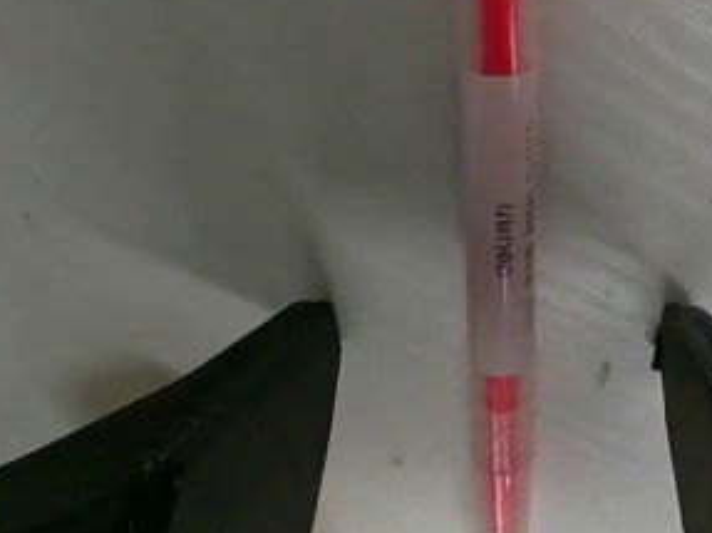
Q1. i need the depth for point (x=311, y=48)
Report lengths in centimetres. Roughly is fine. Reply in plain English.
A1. Point (x=311, y=48) appears at a camera distance of 13 centimeters.

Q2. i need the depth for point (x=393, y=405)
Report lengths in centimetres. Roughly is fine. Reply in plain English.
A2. Point (x=393, y=405) appears at a camera distance of 16 centimeters.

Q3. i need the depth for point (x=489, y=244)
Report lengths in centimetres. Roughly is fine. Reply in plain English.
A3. Point (x=489, y=244) appears at a camera distance of 14 centimeters.

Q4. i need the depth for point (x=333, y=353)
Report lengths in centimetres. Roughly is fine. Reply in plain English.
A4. Point (x=333, y=353) appears at a camera distance of 15 centimeters.

